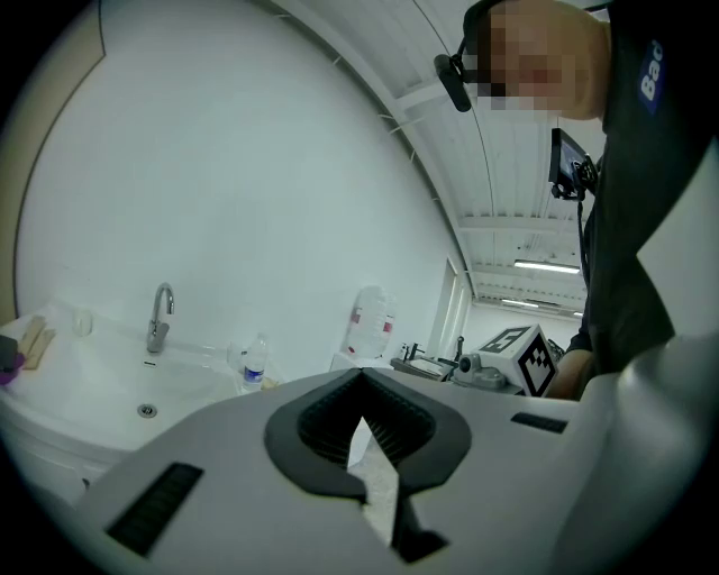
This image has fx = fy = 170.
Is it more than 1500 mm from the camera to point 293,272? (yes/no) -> no
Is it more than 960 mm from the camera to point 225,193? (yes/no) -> no
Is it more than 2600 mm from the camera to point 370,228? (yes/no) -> no
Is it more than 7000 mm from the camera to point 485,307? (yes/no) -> no
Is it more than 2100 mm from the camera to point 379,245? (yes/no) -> no
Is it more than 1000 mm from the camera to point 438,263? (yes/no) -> yes
